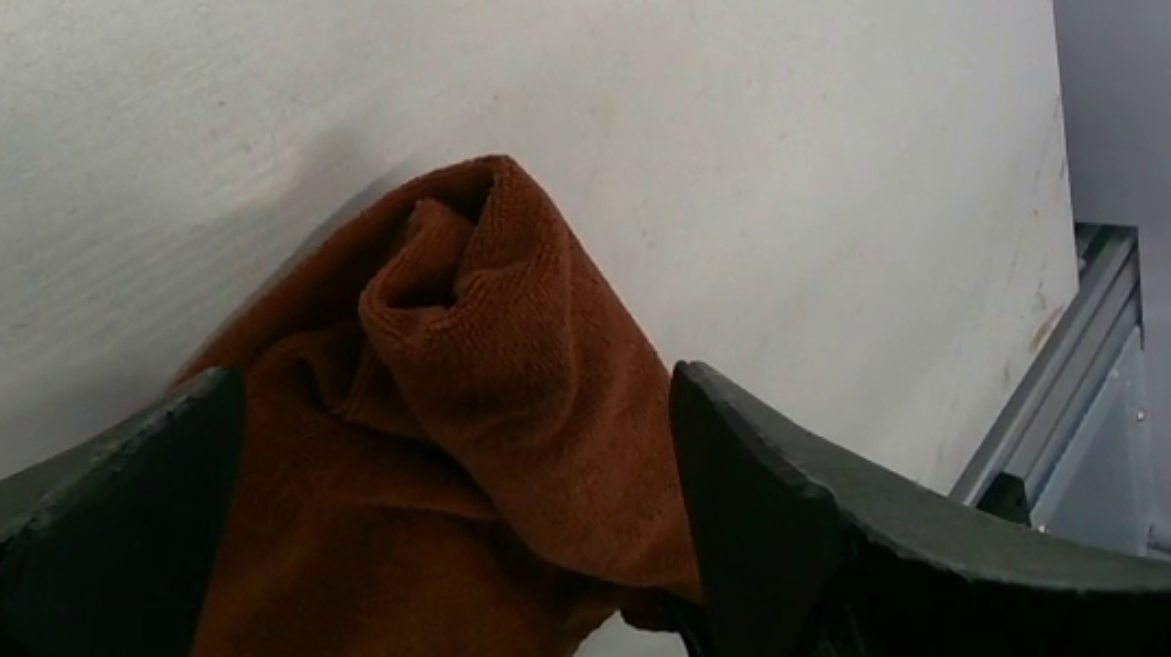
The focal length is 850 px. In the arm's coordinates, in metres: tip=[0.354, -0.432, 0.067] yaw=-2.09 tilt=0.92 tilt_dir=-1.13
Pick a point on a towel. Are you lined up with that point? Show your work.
Towel: at (472, 337)
Where the gripper would land if it went straight down: (399, 350)
Error right in the image ≈ 0.012 m
Error up in the image ≈ 0.002 m
Image right, in the arm's axes = (cos(yaw), sin(yaw)) = (cos(-2.09), sin(-2.09)) = (-0.496, -0.868)
Image up, in the arm's axes = (-sin(yaw), cos(yaw)) = (0.868, -0.496)
Move = error right · image right + error up · image up = 0.012 · (-0.496, -0.868) + 0.002 · (0.868, -0.496) = (-0.004, -0.011) m
Target = tip + move = (0.354, -0.432) + (-0.004, -0.011) = (0.350, -0.443) m
Length of the move = √((-0.004)² + (-0.011)²) = 0.012 m
Lined up (within 0.02 m)? 0.012 < 0.02, so yes
